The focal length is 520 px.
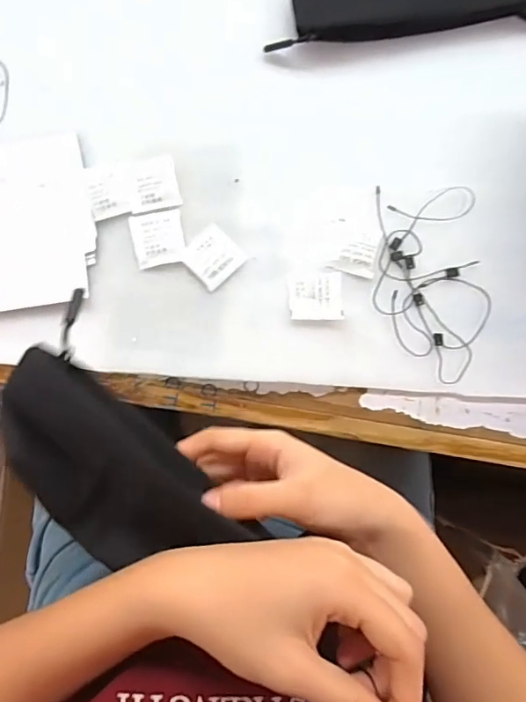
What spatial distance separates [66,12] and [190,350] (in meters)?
0.300

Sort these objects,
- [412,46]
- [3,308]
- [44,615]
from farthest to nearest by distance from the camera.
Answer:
[412,46], [3,308], [44,615]

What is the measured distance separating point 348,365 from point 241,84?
0.250m

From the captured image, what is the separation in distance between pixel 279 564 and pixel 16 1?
1.583ft

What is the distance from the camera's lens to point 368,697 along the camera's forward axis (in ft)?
0.740

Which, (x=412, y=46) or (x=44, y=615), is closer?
(x=44, y=615)

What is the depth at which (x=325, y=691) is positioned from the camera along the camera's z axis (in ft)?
0.729

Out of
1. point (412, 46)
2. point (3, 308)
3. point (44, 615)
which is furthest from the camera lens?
point (412, 46)

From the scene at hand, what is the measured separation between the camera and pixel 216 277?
41.5cm

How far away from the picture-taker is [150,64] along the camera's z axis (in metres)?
0.437

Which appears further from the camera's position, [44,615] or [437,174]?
[437,174]

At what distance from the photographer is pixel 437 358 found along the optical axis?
422 millimetres

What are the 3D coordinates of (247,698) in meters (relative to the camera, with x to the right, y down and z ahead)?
(-0.008, 0.182, 0.271)

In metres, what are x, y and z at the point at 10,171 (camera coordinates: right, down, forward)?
(-0.204, -0.144, 0.417)

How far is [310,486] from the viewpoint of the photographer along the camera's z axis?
0.304 m

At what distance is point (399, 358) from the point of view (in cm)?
41.9

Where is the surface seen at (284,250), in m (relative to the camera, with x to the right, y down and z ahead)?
(0.017, -0.081, 0.421)

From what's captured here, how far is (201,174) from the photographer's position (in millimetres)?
425

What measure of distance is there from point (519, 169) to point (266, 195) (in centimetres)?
21.0

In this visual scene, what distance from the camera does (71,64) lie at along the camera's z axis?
431 millimetres

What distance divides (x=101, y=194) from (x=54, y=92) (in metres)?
0.097

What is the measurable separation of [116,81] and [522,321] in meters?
0.385
